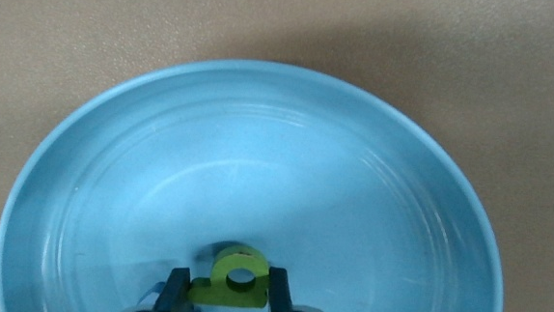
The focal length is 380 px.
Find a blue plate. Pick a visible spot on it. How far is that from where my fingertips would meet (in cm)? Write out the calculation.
Where the fingertips would meet: at (227, 303), depth: about 16.4 cm
Blue plate: at (191, 159), depth: about 15.6 cm
Forward = object depth - fingertip depth = 15.6 - 16.4 = -0.8 cm
Right of the fingertips: about -1.4 cm
Down from the fingertips: about -6.3 cm
Total distance = sqrt(forward^2 + right^2 + down^2) = sqrt((-0.8)^2 + (-1.4)^2 + (-6.3)^2) = 6.5 cm
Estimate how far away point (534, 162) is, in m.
0.150
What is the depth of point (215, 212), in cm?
16.2
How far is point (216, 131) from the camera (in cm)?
15.1
